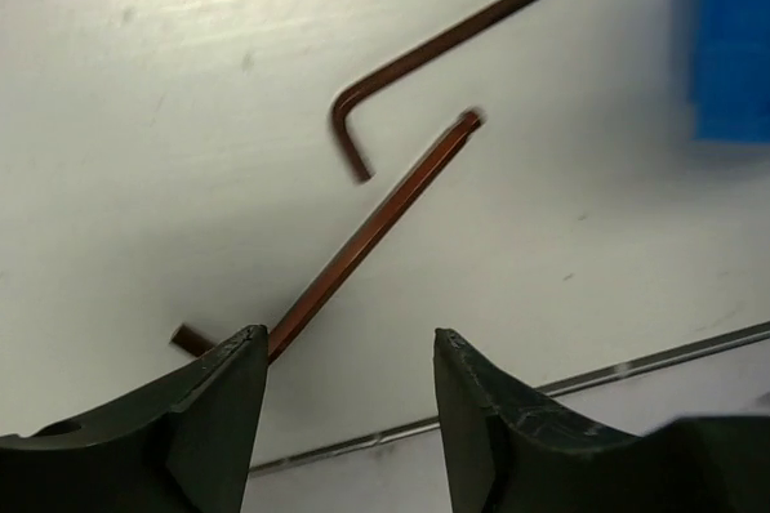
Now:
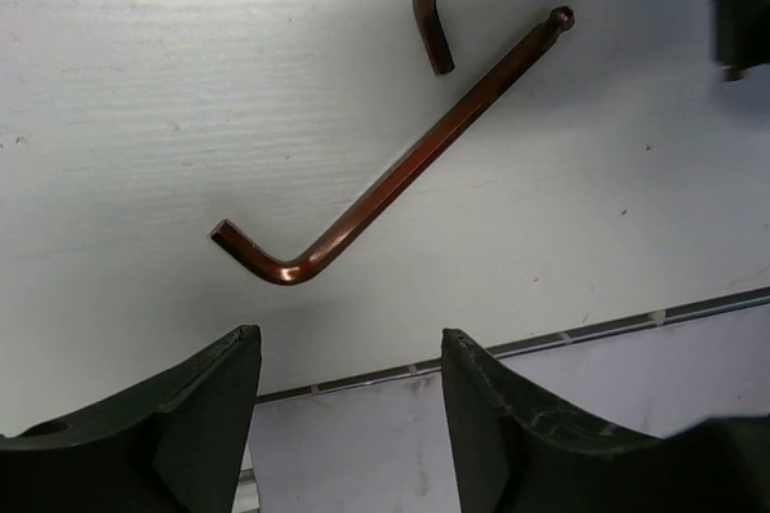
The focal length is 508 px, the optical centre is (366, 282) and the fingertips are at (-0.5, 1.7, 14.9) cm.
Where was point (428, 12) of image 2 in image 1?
[342, 132]
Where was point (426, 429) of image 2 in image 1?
[397, 492]
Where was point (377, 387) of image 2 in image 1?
[343, 457]
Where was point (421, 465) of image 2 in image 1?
out of view
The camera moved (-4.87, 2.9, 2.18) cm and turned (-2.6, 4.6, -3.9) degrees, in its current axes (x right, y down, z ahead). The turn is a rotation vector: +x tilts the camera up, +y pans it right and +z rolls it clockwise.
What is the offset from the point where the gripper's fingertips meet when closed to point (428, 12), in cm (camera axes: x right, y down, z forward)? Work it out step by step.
Same point in image 1: (342, 132)
Lens distortion: small
With the camera's turn undone = (342, 132) rotated by (2.6, -4.6, 3.9) degrees = (312, 103)
Parallax in x = 312 - 428 = -116 px
Pixels from centre = 312 - 366 = -54 px
Depth = (focal length * move right - pixels from centre * move ahead) / parallax = (508 * (-4.87) - (-54) * 2.18) / (-116) = (-2473.96 - (-117.72)) / (-116) = -2356.24 / (-116) = 20.3 cm
Right of the camera = (x - centre x) * depth / focal length = (428 - 366) * 20.3 / 508 = 2.5 cm
Down from the camera = (y - centre y) * depth / focal length = (12 - 282) * 20.3 / 508 = -10.8 cm
From the fingertips = (right, down, depth) - fingertips = (2.5, -10.8, 20.3) - (-0.5, 1.7, 14.9) = (3.0, -12.5, 5.4) cm
Between the fingers? no
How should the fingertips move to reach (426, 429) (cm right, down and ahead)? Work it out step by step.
Same point in image 1: (397, 492)
Lens distortion: small
With the camera's turn undone = (397, 492) rotated by (2.6, -4.6, 3.9) degrees = (343, 466)
Parallax in x = 343 - 426 = -83 px
Pixels from centre = 343 - 366 = -23 px
Depth = (focal length * move right - pixels from centre * move ahead) / parallax = (508 * (-4.87) - (-23) * 2.18) / (-83) = (-2473.96 - (-50.14)) / (-83) = -2423.82 / (-83) = 29.2 cm
Right of the camera = (x - centre x) * depth / focal length = (426 - 366) * 29.2 / 508 = 3.4 cm
Down from the camera = (y - centre y) * depth / focal length = (429 - 282) * 29.2 / 508 = 8.4 cm
From the fingertips = (right, down, depth) - fingertips = (3.4, 8.4, 29.2) - (-0.5, 1.7, 14.9) = (3.9, 6.7, 14.3) cm
Between the fingers? no
